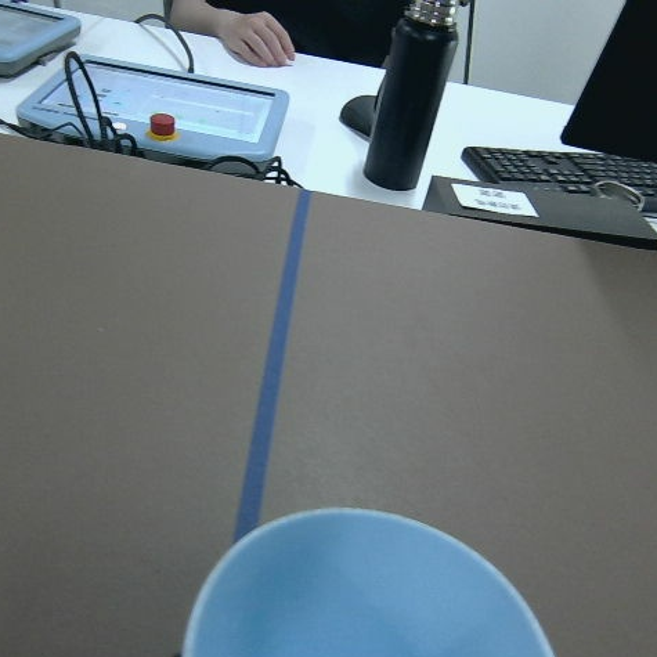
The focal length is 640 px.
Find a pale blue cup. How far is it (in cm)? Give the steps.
Pixel: (325, 587)
Edge pixels: (204, 585), (511, 585)
Span in pixels = 511 - 204 = 307 px
Physical span: about 8.0 cm
Depth = focal length * physical span / span in pixels = 640 * 8.0 / 307 = 16.7 cm
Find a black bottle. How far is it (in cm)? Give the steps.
Pixel: (423, 40)
Edge pixels: (384, 83), (440, 97)
Span in pixels = sqrt((440 - 384)^2 + (97 - 83)^2) = 58 px
Physical span: about 6.5 cm
Depth = focal length * physical span / span in pixels = 640 * 6.5 / 58 = 71.7 cm
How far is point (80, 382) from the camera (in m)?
0.335
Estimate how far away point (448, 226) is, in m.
0.519
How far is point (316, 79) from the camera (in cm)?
101.8
